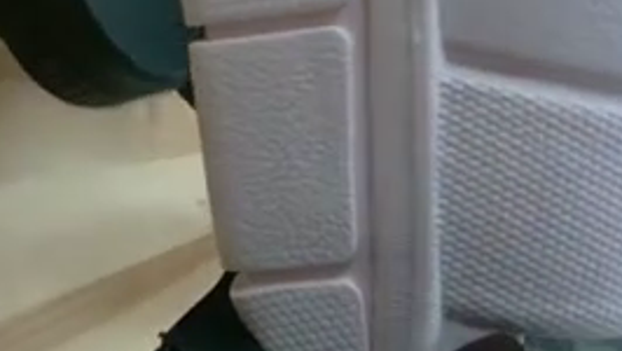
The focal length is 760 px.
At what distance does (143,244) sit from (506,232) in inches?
11.79

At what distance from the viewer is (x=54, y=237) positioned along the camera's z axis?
11.49 inches

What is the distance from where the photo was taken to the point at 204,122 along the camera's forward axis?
3.15 inches

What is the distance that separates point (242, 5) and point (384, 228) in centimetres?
2.7

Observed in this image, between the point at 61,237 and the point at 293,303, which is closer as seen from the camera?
the point at 293,303

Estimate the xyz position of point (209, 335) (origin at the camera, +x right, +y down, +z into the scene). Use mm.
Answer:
(-11, 16, 77)

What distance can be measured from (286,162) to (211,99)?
0.010m

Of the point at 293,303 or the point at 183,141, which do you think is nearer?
the point at 293,303

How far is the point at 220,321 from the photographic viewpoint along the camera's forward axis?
0.266 feet

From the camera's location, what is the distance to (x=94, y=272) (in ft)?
1.039

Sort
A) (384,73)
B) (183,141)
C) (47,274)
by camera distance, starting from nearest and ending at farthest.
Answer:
1. (384,73)
2. (47,274)
3. (183,141)

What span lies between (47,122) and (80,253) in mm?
57

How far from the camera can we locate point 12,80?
0.886 feet

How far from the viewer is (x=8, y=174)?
0.267m

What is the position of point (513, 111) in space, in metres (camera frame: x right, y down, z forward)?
(0.020, -0.006, 0.078)

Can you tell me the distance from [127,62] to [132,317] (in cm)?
18.5

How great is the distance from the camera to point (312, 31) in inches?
2.96

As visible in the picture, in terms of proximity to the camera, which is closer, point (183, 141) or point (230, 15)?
point (230, 15)

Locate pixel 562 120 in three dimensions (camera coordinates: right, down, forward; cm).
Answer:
(2.5, -0.6, 7.8)

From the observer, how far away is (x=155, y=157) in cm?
37.5

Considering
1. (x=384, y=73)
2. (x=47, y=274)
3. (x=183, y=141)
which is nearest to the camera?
(x=384, y=73)

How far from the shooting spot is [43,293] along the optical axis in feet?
0.926

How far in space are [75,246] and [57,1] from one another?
0.500ft
